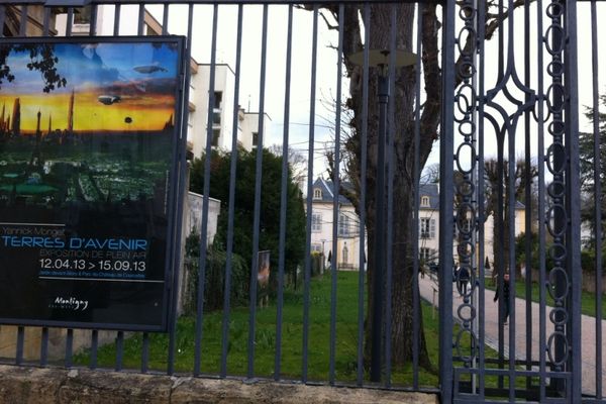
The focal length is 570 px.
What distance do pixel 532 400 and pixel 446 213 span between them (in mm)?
1312

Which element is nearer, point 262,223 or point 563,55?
point 563,55

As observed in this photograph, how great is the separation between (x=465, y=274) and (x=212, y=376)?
1.70m

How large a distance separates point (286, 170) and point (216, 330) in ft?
25.6

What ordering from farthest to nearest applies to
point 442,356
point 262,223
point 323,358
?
point 262,223 > point 323,358 > point 442,356

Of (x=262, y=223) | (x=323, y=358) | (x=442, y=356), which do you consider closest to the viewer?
(x=442, y=356)

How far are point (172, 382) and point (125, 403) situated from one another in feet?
0.97

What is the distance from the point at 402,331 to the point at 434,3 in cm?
470

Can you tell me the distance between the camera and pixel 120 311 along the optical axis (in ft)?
11.8

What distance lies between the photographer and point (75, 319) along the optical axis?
3652 mm

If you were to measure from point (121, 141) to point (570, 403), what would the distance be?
3.16 metres

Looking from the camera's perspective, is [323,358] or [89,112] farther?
[323,358]

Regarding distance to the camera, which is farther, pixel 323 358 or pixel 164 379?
pixel 323 358

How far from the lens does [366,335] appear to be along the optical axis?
25.3 feet

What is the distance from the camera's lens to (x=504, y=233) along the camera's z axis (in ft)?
13.3

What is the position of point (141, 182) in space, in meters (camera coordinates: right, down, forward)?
(-1.04, -0.13, 3.66)

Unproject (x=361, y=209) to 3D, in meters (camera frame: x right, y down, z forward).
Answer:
(0.37, 0.05, 3.59)

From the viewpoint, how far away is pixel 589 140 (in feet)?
37.3

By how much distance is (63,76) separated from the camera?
378 cm

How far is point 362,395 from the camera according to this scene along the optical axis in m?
3.34

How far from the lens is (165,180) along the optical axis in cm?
365

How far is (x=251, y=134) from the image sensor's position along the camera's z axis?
43969 millimetres

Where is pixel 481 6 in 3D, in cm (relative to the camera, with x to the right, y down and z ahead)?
(111, -121, 354)
